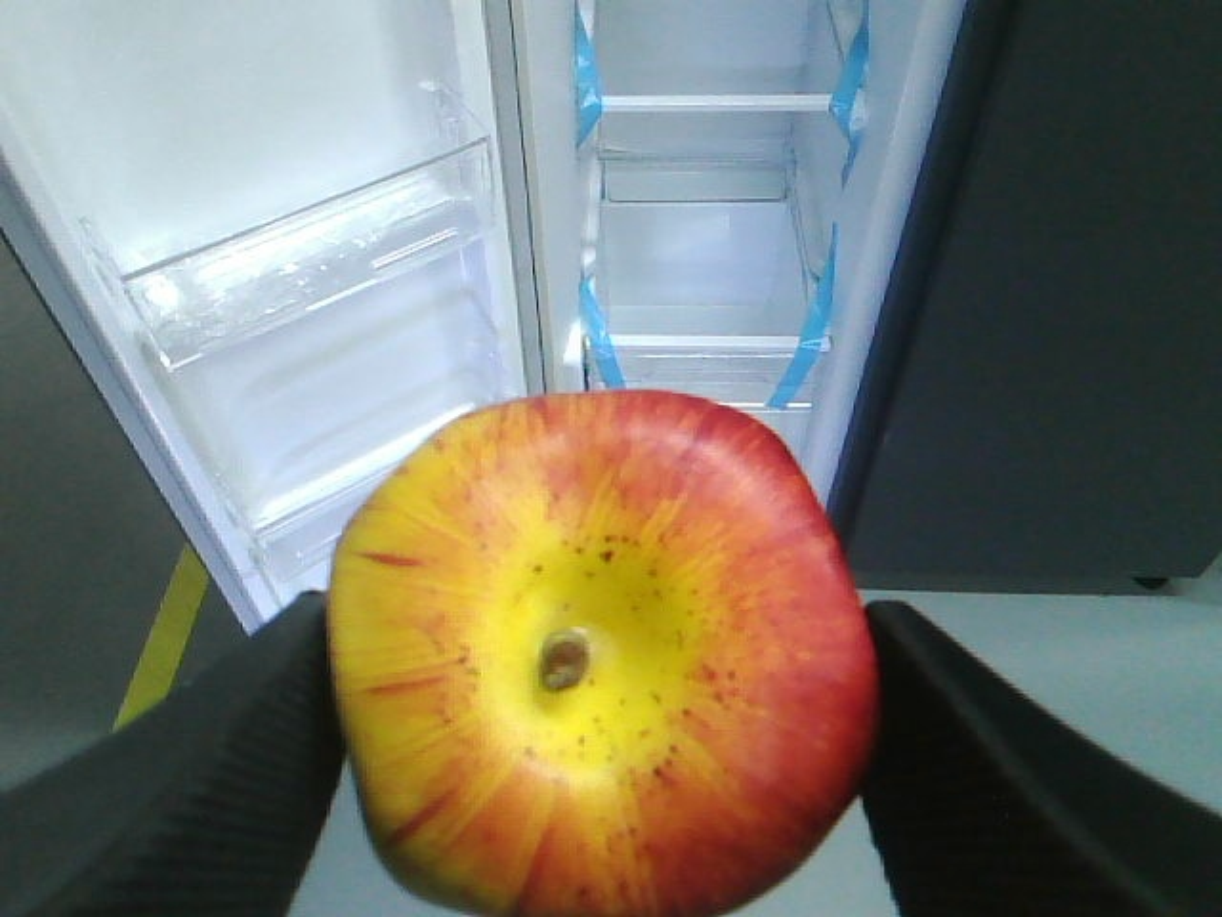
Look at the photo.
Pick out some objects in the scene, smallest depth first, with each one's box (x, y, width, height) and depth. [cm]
white refrigerator: [0, 0, 962, 629], 65.1 cm
black cabinet: [829, 0, 393, 579], 100.3 cm

